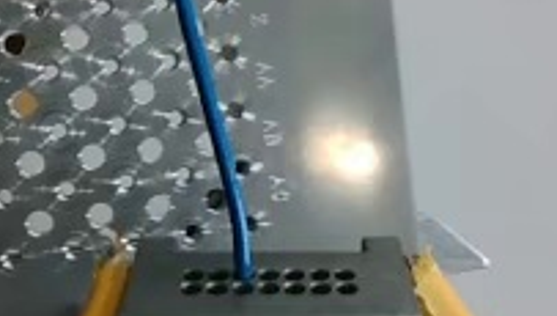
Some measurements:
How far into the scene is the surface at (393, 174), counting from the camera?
It's 30.0 centimetres away.

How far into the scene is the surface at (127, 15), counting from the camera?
It's 27.7 centimetres away.

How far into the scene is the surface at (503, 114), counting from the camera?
It's 32.9 centimetres away.

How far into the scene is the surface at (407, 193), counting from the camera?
It's 30.1 centimetres away.

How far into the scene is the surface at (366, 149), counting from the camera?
It's 29.8 centimetres away.

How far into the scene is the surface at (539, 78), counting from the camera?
It's 33.1 centimetres away.

